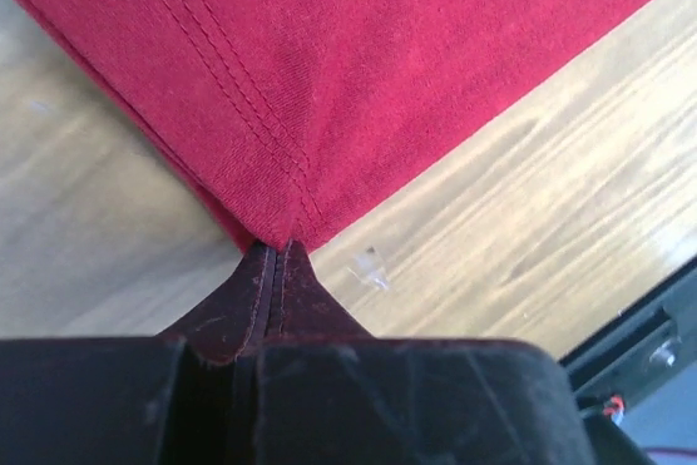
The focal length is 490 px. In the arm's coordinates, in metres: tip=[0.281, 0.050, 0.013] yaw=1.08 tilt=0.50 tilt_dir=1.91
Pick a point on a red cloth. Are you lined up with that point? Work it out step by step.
Red cloth: at (305, 41)
Spot straight below the gripper: (275, 238)
Gap right in the image ≈ 0.008 m
Gap up in the image ≈ 0.061 m
Image right, in the arm's axes = (cos(yaw), sin(yaw)) = (cos(1.08), sin(1.08)) = (0.471, 0.882)
Image up, in the arm's axes = (-sin(yaw), cos(yaw)) = (-0.882, 0.471)
Move = gap right · image right + gap up · image up = 0.008 · (0.471, 0.882) + 0.061 · (-0.882, 0.471) = (-0.050, 0.036) m
New position = tip + move = (0.281, 0.050) + (-0.050, 0.036) = (0.231, 0.086) m
Length of the move = √((-0.050)² + 0.036²) = 0.062 m
Lined up (within 0.02 m)? 0.062 ≥ 0.02, so no
